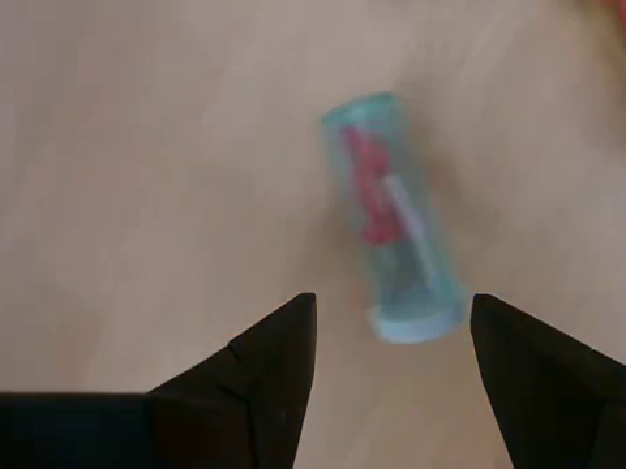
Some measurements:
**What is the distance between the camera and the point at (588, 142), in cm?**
12

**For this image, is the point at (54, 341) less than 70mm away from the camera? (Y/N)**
N

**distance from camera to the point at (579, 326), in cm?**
13

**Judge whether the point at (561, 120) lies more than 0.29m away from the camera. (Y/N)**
N

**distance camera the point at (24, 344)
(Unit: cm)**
15

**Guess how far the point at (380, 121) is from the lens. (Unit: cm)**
12

